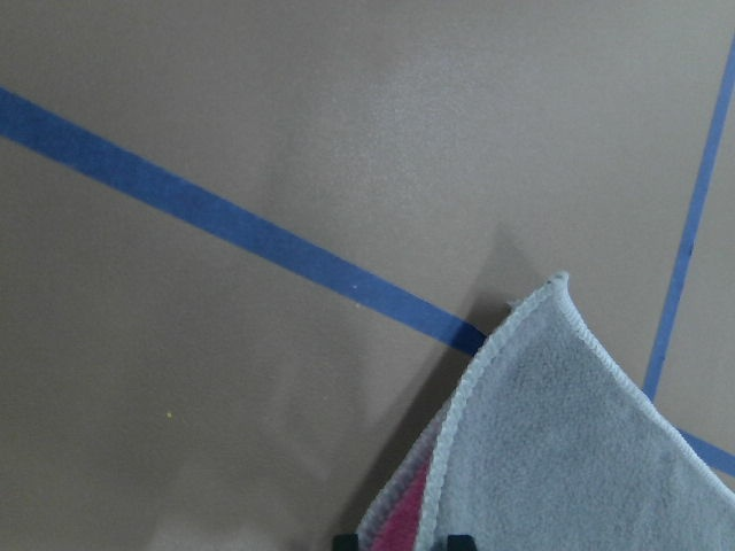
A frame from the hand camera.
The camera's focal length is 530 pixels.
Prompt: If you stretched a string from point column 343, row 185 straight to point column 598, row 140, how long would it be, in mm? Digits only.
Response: 118

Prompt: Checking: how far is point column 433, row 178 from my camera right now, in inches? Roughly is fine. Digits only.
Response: 7

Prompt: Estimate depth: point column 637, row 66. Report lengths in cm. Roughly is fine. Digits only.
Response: 23

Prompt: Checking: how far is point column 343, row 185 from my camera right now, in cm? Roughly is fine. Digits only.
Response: 16

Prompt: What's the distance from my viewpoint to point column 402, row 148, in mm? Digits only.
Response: 173

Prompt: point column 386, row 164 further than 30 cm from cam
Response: no

